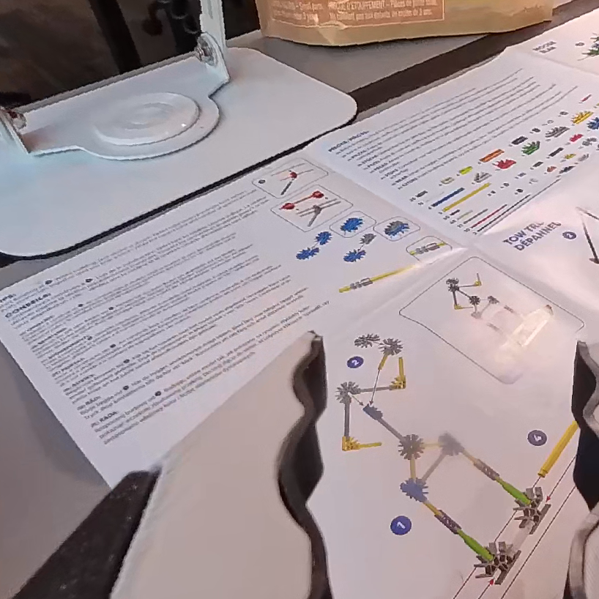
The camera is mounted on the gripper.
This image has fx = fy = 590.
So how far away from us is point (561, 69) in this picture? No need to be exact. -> 16 in
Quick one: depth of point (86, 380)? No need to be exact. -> 11 in
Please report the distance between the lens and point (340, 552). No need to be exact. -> 7 in
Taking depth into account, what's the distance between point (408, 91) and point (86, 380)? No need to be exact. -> 11 in
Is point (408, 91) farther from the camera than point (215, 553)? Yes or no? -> yes
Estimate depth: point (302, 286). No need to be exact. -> 11 in
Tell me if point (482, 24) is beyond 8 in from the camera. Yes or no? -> yes
